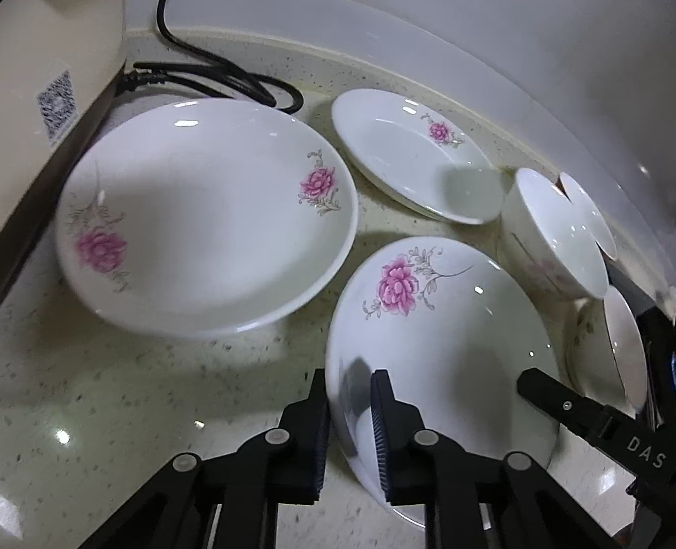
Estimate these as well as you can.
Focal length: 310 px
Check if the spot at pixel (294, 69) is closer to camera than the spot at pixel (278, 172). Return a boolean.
false
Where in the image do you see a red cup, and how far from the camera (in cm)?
I can't see the red cup here.
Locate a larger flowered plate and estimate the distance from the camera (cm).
(206, 225), 13.5 cm
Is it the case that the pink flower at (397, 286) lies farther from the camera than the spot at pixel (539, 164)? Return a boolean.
false
